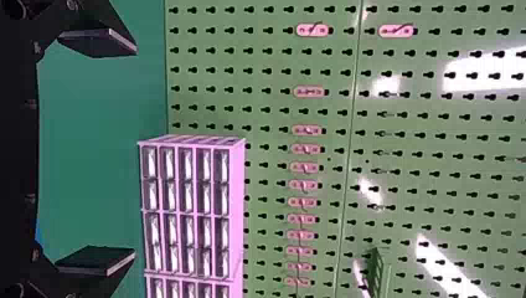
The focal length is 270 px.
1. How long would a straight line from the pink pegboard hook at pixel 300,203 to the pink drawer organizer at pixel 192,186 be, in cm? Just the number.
30.3
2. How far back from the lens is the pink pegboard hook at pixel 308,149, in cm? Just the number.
71.0
